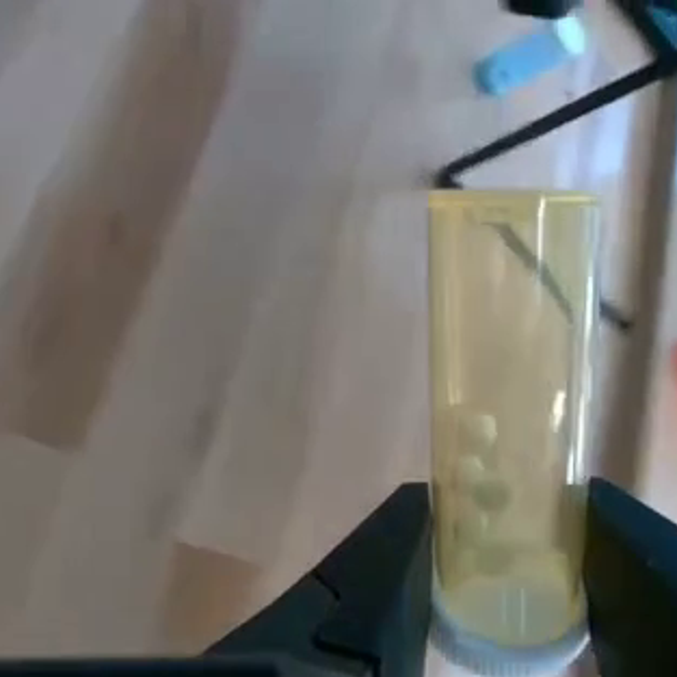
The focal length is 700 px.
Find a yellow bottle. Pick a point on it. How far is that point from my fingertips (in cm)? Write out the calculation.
Where the fingertips would meet: at (508, 509), depth ≈ 10.9 cm
Yellow bottle: at (511, 239), depth ≈ 9.5 cm
Ahead = object depth - fingertip depth = 9.5 - 10.9 = -1.4 cm
Right of the fingertips ≈ -0.1 cm
Down from the fingertips ≈ -3.9 cm
Distance = √(ahead² + right² + down²) = √((-1.4)² + (-0.1)² + (-3.9)²) = 4.1 cm
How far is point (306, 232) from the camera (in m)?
0.319
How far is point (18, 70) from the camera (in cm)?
24.1
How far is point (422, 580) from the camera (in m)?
0.086
